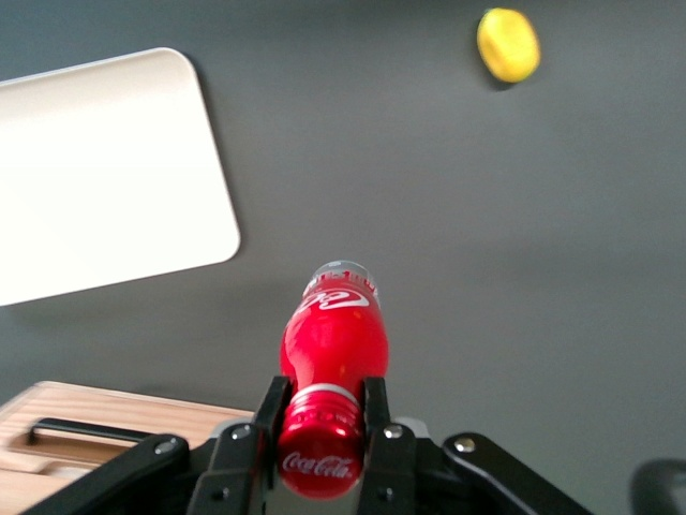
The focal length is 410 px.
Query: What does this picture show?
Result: It shows a robotic-style gripper grasping a red Coca-Cola bottle over a grey surface, with a white tray-like item, a yellow object and a wooden item nearby.
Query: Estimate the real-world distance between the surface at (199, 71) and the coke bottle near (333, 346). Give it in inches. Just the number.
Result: 18.1
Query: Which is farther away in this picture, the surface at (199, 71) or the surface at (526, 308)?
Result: surface at (526, 308)
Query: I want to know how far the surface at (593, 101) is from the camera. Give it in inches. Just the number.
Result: 20.1
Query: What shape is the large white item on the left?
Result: Rectangular with rounded corners
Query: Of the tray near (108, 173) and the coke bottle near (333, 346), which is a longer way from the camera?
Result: tray
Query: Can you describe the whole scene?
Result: A black gripper holds a red Coca-Cola bottle above a plain grey surface. A white tray-like item lies to the left, and a small yellow object sits at the upper right. In the lower left is part of a light wooden item with a black handle.
